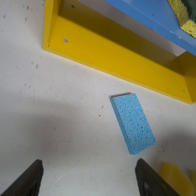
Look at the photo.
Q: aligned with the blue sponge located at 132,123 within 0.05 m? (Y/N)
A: N
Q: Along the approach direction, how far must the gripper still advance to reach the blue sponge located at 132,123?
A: 0.143 m
